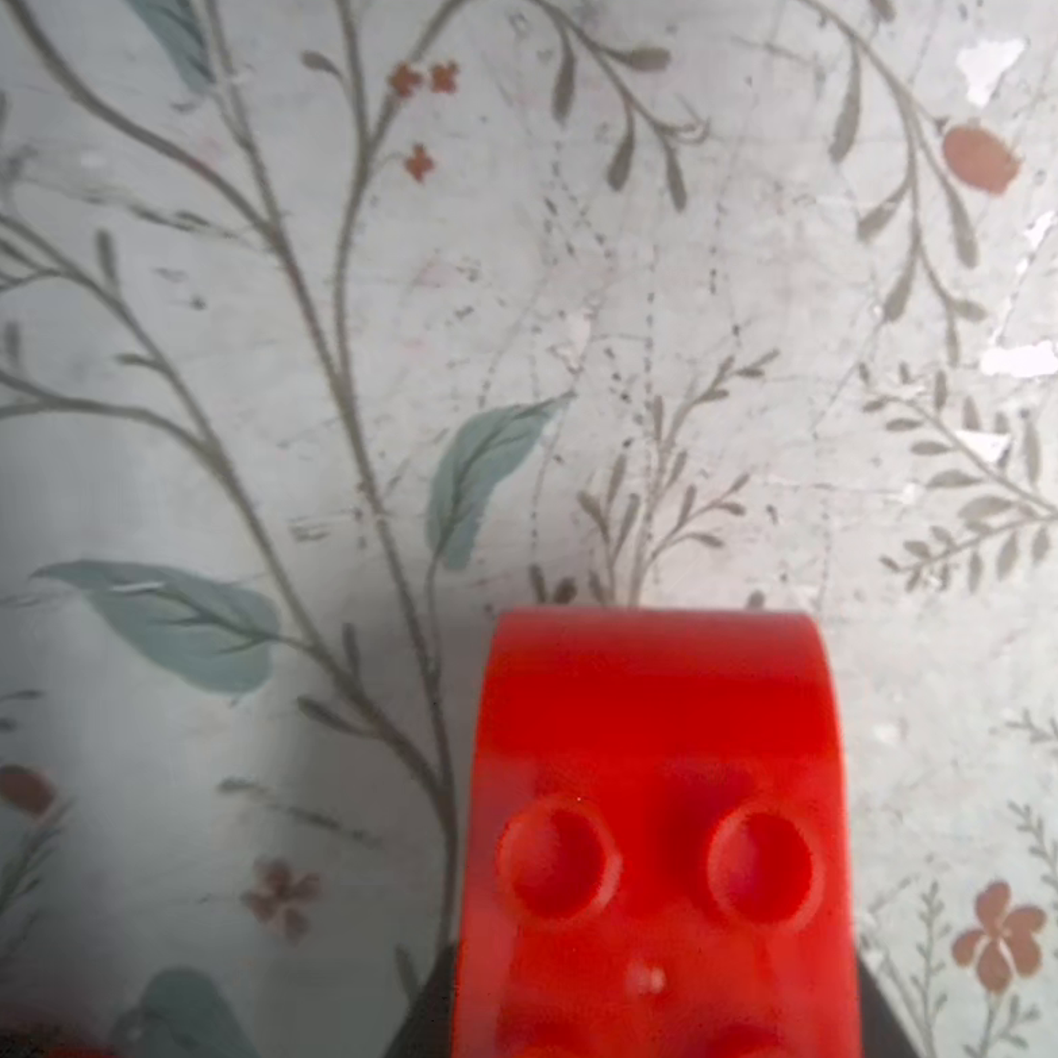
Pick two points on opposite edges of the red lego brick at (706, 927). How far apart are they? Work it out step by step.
Real span ≈ 3.1 cm
Edges: (461, 923), (851, 930)
Span in pixels = sqrt((851 - 461)^2 + (930 - 923)^2) = 390 px
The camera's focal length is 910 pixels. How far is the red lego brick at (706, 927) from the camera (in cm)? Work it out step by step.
Depth = focal length * real span / span in pixels = 910 * 3.1 / 390 = 7.2 cm
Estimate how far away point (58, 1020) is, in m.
0.126
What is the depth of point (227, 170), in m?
0.118
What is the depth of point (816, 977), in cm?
7.1
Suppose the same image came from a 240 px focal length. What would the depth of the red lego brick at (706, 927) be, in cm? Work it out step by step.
Depth = focal length * real span / span in pixels = 240 * 3.1 / 390 = 1.9 cm
